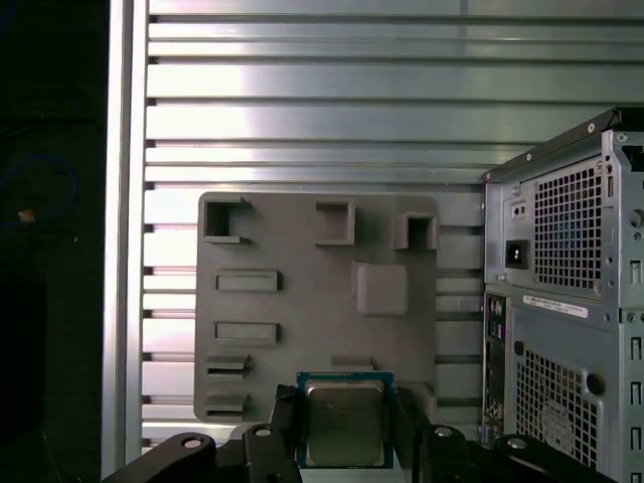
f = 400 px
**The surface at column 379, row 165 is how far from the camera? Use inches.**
14.6 inches

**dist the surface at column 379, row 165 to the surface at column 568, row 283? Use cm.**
18.4 centimeters

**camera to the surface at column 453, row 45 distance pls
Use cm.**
37.4 centimeters

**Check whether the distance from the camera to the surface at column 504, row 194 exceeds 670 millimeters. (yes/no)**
no

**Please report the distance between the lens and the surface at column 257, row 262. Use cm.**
36.2 centimeters

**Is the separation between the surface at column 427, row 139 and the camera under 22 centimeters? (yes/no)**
no

